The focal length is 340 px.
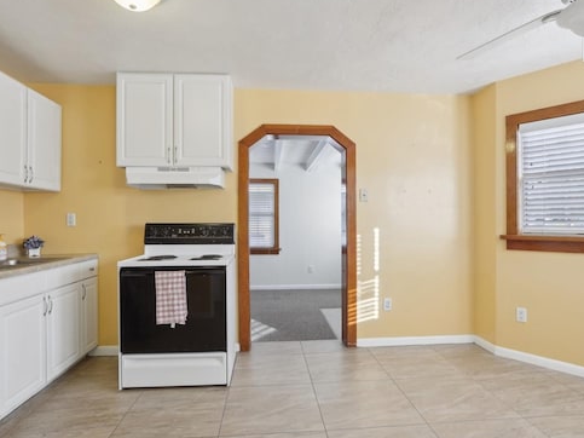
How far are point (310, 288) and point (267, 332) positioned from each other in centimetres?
267

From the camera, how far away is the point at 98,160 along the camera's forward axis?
303 cm

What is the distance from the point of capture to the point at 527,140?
9.21 feet

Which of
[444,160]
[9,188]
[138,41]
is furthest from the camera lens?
[444,160]

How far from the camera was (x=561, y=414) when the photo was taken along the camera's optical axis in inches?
79.0

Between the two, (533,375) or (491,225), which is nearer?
(533,375)

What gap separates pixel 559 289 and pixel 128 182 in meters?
3.44

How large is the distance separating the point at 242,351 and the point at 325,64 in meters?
2.49

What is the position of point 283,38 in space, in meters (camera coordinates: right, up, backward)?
(-0.05, 1.16, -2.23)

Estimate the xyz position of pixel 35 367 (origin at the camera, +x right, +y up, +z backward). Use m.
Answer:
(-1.58, -0.92, -2.16)

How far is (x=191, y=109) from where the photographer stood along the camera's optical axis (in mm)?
2747

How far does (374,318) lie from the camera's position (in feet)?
10.4

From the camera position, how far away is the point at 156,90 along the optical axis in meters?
2.72

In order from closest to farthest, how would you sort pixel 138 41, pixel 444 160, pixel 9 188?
pixel 138 41 < pixel 9 188 < pixel 444 160

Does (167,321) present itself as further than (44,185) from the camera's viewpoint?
No

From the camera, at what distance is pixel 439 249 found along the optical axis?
323cm

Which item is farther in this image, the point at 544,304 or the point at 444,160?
the point at 444,160

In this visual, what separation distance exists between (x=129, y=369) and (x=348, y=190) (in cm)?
222

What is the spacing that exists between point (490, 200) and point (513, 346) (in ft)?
4.10

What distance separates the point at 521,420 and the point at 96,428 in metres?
2.42

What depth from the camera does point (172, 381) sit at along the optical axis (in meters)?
2.40

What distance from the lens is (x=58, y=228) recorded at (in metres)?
2.99

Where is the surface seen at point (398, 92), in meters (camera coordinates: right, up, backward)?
(0.99, 1.17, -3.17)
